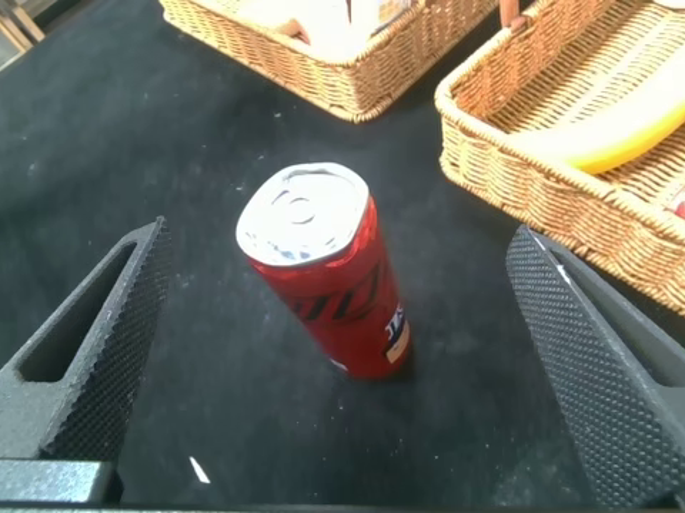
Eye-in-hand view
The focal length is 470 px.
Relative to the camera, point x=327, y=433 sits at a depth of 28 centimeters.
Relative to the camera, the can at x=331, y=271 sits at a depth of 19 centimeters.
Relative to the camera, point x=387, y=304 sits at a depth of 23 centimeters.
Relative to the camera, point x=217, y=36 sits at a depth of 51 centimeters.
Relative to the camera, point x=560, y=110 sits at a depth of 37 centimeters.
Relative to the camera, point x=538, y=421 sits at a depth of 26 centimeters.
